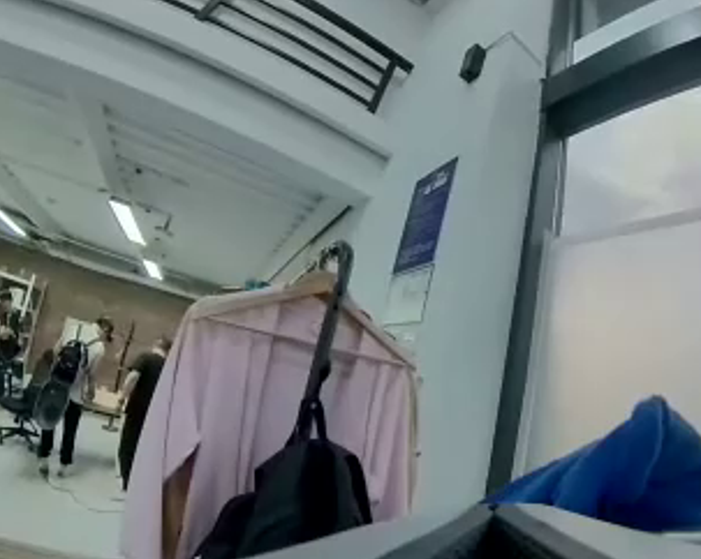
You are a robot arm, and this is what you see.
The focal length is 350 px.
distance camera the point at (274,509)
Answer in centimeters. About 44.8 cm.
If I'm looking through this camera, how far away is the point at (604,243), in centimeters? It's about 97.5 cm away.
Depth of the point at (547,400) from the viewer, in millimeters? Estimated at 961 mm.
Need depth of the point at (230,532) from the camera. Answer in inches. About 19.2 in.
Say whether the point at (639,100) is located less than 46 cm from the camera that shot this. No.
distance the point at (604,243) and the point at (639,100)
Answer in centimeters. About 68.9 cm apart.
